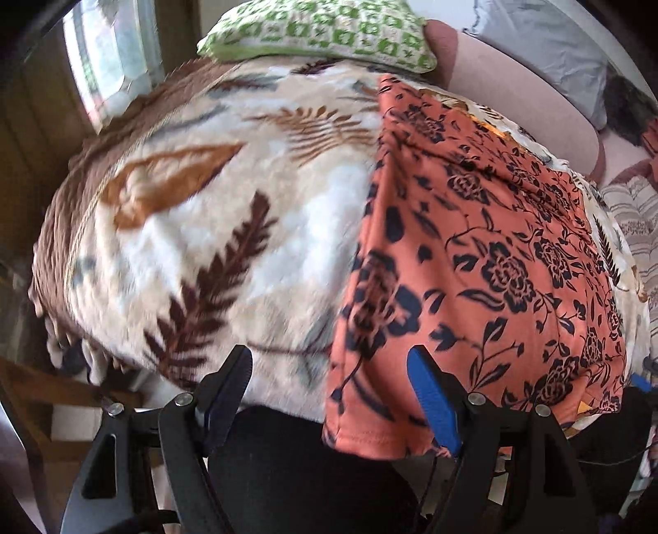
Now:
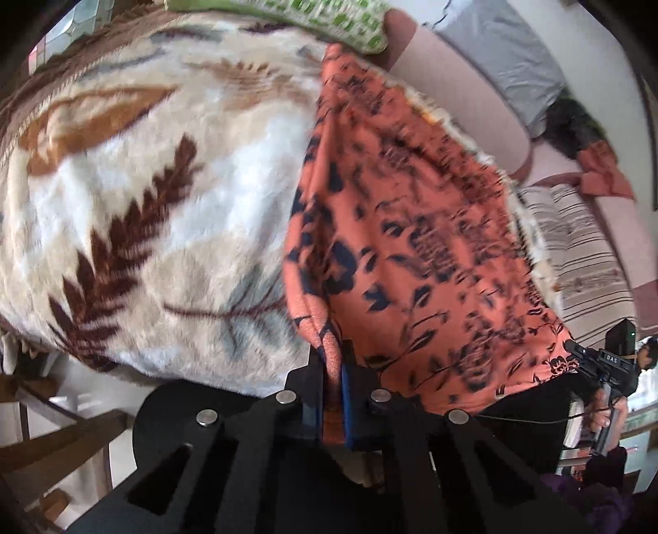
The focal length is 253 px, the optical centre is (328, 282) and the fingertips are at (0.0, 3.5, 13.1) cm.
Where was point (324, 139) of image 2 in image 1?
[382, 187]
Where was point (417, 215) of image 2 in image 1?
[491, 244]
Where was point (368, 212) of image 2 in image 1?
[436, 250]
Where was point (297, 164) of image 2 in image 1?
[361, 213]
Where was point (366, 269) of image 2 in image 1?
[431, 311]
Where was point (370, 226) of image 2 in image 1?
[438, 264]
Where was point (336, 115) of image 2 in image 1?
[395, 153]
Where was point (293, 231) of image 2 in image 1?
[351, 285]
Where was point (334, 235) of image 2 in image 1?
[397, 281]
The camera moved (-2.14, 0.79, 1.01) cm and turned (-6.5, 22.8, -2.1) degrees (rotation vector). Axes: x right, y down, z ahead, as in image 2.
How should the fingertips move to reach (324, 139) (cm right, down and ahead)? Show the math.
In image 1: (382, 187)
Lens distortion: too large to triangulate
Depth by eye ≈ 15.7 cm
Right of the camera ≈ -0.2 cm
Down from the camera ≈ -10.0 cm
From the fingertips = (right, down, depth) − fingertips = (-0.2, -10.0, 15.7) − (0.0, 3.5, 13.1) = (-0.2, -13.5, 2.6) cm
If I closed now, would that point be between the fingertips? no
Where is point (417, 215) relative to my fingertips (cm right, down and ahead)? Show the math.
In image 1: (491, 244)
Lens distortion: too large to triangulate
Depth by eye ≈ 22.8 cm
Right of the camera ≈ 8.7 cm
Down from the camera ≈ -6.4 cm
From the fingertips = (right, down, depth) − fingertips = (8.7, -6.4, 22.8) − (0.0, 3.5, 13.1) = (8.7, -9.9, 9.7) cm
If I closed now, would that point be between the fingertips? no
